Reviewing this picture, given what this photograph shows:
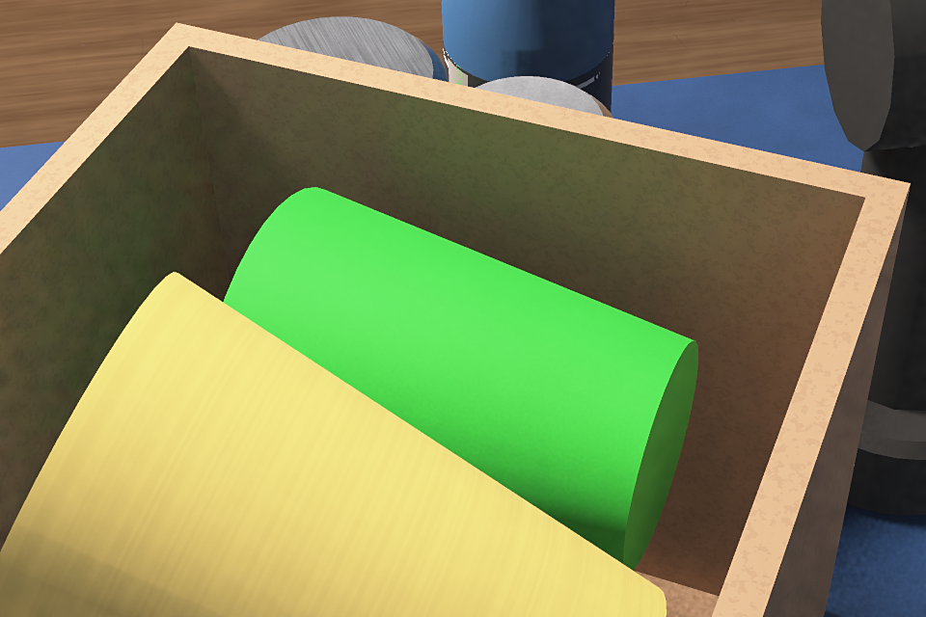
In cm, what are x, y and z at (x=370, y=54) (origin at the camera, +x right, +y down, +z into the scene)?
(-3.0, -8.3, 54.4)

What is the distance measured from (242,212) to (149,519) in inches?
8.35

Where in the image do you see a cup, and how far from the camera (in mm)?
(482, 361), 373 mm

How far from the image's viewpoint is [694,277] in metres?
0.429

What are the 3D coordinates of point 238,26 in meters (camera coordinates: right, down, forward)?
(-0.139, -0.174, 1.026)

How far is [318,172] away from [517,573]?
0.614ft

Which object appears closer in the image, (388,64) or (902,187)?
(902,187)

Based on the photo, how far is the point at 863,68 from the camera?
1.460 feet

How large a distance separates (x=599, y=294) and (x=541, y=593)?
0.159m

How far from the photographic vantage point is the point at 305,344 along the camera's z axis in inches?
14.86

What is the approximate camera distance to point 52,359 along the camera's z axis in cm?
42.0

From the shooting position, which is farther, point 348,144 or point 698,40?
point 698,40

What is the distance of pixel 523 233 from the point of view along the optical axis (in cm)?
44.3

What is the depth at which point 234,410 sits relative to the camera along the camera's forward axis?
11.45 inches

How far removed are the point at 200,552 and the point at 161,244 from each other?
0.628 feet

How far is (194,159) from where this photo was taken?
46.4 cm

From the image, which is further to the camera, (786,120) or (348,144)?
(786,120)

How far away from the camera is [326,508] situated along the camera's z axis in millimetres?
289
